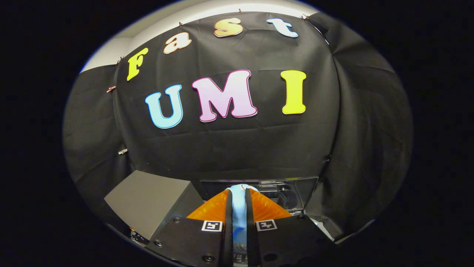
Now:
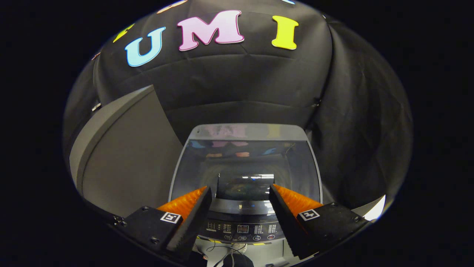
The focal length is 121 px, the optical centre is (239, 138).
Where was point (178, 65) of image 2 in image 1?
[201, 135]
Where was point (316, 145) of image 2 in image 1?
[326, 194]
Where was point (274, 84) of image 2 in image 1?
[287, 151]
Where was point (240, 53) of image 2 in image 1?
[255, 127]
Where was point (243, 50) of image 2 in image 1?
[257, 124]
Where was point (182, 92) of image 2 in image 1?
[206, 159]
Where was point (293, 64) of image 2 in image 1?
[303, 128]
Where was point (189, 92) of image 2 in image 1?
[213, 160]
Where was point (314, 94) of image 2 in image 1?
[324, 153]
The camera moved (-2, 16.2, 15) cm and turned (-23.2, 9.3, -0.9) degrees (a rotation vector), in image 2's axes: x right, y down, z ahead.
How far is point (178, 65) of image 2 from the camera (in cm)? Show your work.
Same point in image 1: (201, 135)
Lens distortion: too large to triangulate
Depth by eye ~ 50.5 cm
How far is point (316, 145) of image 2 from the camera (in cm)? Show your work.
Same point in image 1: (326, 194)
Lens distortion: too large to triangulate
Depth by eye ~ 86.9 cm
